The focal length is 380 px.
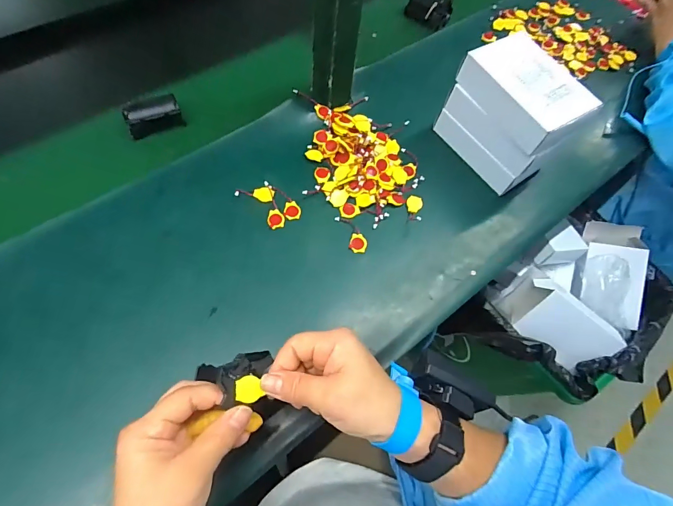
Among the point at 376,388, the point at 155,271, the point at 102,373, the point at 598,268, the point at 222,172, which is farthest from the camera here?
the point at 598,268

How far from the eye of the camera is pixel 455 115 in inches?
20.00

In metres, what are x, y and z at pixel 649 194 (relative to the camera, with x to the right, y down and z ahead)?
(0.596, -0.111, 0.731)

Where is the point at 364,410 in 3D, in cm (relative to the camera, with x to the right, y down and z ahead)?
(2.0, 11.4, 27.9)

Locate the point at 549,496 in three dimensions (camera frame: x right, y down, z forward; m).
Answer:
(0.161, 0.183, 0.289)

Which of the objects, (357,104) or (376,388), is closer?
(376,388)

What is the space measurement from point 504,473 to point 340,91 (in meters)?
0.48

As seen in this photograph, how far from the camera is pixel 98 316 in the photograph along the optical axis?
0.41 meters

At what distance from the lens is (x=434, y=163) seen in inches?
20.86

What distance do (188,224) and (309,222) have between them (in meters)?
0.14

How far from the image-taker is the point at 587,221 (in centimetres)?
69.8

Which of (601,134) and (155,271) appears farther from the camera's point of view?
(601,134)

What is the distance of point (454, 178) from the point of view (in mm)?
527

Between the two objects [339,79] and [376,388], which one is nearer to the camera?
[376,388]

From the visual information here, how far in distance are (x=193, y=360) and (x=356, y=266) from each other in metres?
0.21

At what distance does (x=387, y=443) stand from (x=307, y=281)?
0.20m

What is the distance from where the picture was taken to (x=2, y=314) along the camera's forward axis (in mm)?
390

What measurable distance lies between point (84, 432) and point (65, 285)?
0.500ft

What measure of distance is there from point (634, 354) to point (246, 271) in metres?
0.61

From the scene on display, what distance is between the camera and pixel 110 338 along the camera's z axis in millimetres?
401

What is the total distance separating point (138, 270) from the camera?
426 millimetres

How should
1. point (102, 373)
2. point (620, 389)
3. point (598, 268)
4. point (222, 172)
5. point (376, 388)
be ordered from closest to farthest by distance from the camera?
point (376, 388) < point (102, 373) < point (222, 172) < point (598, 268) < point (620, 389)

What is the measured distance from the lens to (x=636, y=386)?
3.787ft
